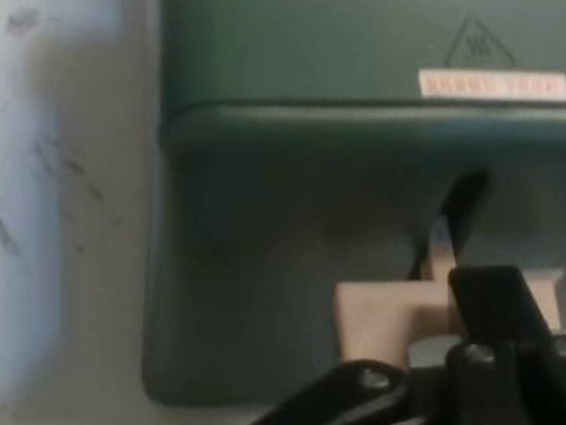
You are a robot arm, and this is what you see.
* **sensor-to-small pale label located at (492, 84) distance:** 188 mm.
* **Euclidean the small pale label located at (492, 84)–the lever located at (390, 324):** 51 mm.
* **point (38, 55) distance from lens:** 370 mm.
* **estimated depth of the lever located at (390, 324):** 181 mm.
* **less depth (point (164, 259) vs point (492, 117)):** Point (492, 117).
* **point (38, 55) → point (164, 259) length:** 179 mm.
